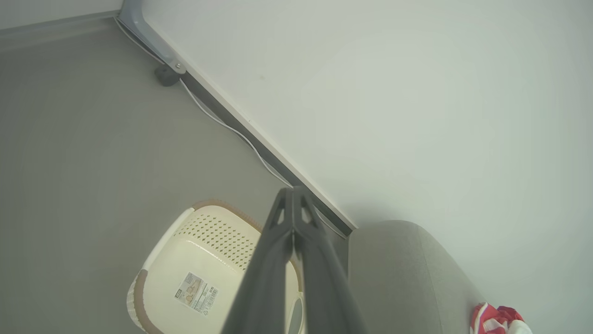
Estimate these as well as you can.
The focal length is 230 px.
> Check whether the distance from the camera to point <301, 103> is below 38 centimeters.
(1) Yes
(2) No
(2)
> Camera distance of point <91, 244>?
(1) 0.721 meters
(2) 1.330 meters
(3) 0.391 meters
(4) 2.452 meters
(3)
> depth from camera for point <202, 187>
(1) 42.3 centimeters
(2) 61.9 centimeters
(2)
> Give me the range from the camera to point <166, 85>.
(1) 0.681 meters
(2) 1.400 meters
(1)
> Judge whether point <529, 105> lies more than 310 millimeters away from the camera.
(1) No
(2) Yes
(2)
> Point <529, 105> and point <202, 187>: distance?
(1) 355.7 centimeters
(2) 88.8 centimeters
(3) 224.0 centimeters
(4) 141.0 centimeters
(2)
